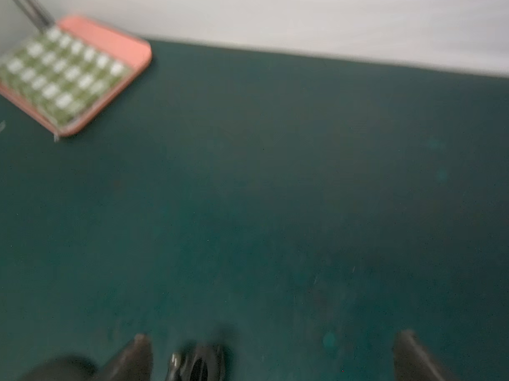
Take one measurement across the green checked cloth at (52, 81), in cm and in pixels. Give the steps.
True size ≈ 16.2 cm
Endpoints: (33, 105), (84, 42)
Size in pixels = √((84 - 33)² + (105 - 42)²) = 81 px
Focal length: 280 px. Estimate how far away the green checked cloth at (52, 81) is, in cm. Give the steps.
Distance = focal length × true size / size in pixels = 280 × 16.2 / 81 = 56.0 cm
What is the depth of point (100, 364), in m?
0.301
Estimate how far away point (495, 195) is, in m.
0.328
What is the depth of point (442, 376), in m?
0.073
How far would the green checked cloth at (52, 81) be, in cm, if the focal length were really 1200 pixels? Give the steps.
Distance = focal length × true size / size in pixels = 1200 × 16.2 / 81 = 240.0 cm
